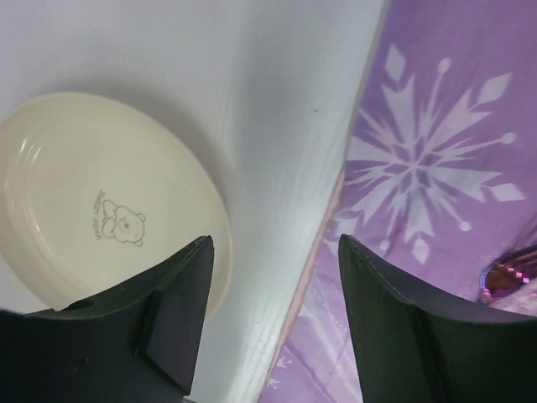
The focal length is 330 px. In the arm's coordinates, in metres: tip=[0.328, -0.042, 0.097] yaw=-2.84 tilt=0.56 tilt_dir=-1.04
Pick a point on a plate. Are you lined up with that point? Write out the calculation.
Plate: at (84, 193)
Going straight down, the gripper lands at: (293, 192)
Gap right in the image ≈ -0.164 m
Gap up in the image ≈ -0.006 m
Image right, in the arm's axes = (cos(yaw), sin(yaw)) = (cos(-2.84), sin(-2.84)) = (-0.955, -0.297)
Image up, in the arm's axes = (-sin(yaw), cos(yaw)) = (0.297, -0.955)
Move = gap right * image right + gap up * image up = -0.164 * (-0.955, -0.297) + (-0.006) * (0.297, -0.955) = (0.155, 0.054) m
Goal = tip + move = (0.328, -0.042) + (0.155, 0.054) = (0.483, 0.012) m
Length of the move = sqrt(0.155^2 + 0.054^2) = 0.164 m
Lined up (within 0.02 m)? 0.164 >= 0.02, so no
